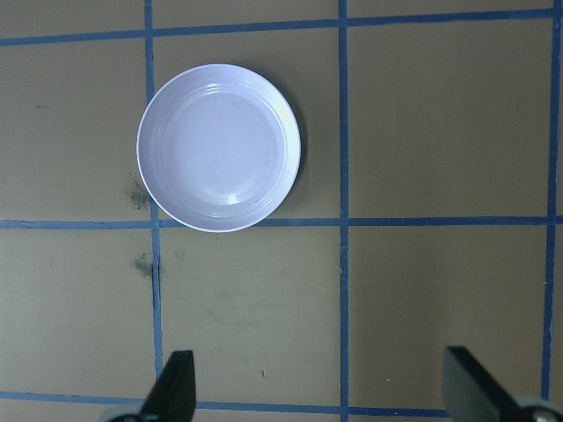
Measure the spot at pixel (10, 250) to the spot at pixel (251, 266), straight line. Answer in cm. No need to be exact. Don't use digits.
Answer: thirty-three centimetres
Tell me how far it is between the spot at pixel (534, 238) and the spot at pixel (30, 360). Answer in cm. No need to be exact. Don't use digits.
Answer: sixty-seven centimetres
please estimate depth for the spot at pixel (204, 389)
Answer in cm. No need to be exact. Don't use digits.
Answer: fifty-three centimetres
